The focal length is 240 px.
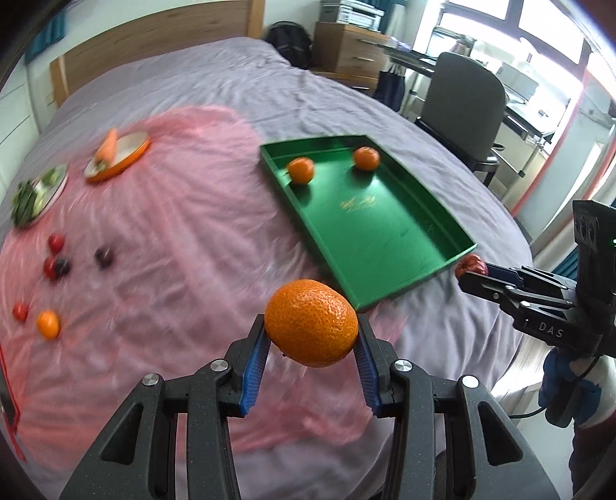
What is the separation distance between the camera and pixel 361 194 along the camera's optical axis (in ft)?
1.133

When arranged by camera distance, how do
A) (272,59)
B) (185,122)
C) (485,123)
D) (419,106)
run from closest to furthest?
(185,122) < (485,123) < (272,59) < (419,106)

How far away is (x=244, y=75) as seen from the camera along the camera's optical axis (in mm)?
721

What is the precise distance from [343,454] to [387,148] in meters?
0.511

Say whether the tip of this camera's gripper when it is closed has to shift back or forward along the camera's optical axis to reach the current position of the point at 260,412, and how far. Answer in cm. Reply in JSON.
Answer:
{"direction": "forward", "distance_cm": 3.7}

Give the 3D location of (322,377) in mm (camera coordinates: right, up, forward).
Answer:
(12, -104, 190)

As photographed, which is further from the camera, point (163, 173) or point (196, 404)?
point (163, 173)

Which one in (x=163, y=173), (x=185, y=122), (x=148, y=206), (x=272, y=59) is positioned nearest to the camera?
(x=148, y=206)

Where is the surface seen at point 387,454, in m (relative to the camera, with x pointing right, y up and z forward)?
(0.073, -0.184, 0.157)

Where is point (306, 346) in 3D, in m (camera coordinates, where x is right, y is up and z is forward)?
(-0.001, -0.035, 0.090)

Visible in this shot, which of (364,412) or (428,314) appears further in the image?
(428,314)

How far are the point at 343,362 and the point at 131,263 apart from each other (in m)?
0.265

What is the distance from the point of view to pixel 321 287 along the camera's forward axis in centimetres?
10.4

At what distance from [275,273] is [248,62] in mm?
1206

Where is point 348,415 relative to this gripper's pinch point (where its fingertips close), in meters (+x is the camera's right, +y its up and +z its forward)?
(0.034, -0.101, 0.042)

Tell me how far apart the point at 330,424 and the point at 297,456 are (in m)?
0.044

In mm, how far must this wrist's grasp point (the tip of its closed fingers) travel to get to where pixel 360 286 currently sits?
137

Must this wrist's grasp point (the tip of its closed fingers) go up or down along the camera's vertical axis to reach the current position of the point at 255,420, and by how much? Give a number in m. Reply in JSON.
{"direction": "down", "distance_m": 0.103}

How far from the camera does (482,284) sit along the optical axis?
0.154 m

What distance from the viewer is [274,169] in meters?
0.311

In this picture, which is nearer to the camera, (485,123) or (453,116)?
(485,123)

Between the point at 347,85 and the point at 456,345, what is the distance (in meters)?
1.875

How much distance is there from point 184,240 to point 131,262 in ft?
0.257

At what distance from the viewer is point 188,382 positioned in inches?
2.71

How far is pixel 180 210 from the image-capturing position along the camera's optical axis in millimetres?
273

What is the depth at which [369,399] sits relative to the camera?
73 mm

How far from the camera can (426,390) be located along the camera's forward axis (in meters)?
0.062
